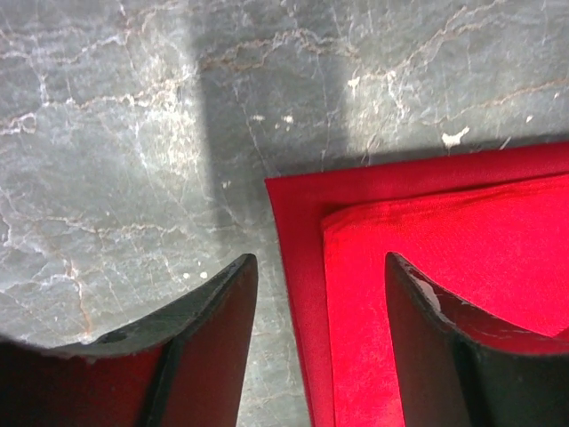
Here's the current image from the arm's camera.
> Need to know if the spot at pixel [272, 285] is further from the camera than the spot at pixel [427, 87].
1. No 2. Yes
2. Yes
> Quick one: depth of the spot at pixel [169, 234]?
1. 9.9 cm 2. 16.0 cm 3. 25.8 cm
2. 16.0 cm
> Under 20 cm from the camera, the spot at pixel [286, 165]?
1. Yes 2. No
1. Yes
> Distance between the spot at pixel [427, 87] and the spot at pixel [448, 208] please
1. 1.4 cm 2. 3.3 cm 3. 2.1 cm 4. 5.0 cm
4. 5.0 cm
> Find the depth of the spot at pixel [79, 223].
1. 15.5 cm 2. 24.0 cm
1. 15.5 cm
